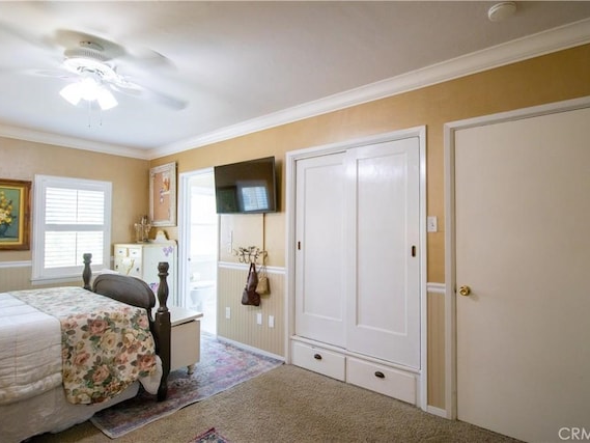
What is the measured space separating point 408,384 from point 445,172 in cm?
162

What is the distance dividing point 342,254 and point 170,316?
1.59 meters

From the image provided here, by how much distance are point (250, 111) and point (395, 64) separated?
1.52 metres

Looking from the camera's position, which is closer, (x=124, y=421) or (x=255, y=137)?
(x=124, y=421)

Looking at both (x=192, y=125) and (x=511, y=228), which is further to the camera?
(x=192, y=125)

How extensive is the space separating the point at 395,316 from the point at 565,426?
1134 mm

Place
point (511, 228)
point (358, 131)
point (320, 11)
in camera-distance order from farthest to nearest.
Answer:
1. point (358, 131)
2. point (511, 228)
3. point (320, 11)

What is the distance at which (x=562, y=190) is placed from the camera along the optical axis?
195 cm

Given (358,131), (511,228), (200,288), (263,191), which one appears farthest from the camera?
(200,288)

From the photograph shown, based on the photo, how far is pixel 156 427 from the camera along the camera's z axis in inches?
85.1

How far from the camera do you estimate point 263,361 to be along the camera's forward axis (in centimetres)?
328

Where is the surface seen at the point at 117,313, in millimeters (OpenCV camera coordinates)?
(-1293, 672, 2331)

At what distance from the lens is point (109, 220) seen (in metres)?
4.57

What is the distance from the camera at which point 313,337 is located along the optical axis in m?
3.11

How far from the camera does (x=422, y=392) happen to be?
7.84 feet

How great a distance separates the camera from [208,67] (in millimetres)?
2356

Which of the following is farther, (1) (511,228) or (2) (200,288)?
(2) (200,288)

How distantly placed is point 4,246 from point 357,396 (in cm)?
420

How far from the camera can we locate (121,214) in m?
4.73

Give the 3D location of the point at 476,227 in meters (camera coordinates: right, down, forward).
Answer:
(1.25, 0.04, 2.23)

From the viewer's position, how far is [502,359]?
6.94ft

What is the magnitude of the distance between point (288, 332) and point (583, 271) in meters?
2.34

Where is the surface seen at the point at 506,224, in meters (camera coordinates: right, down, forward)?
(1.39, 0.02, 2.12)
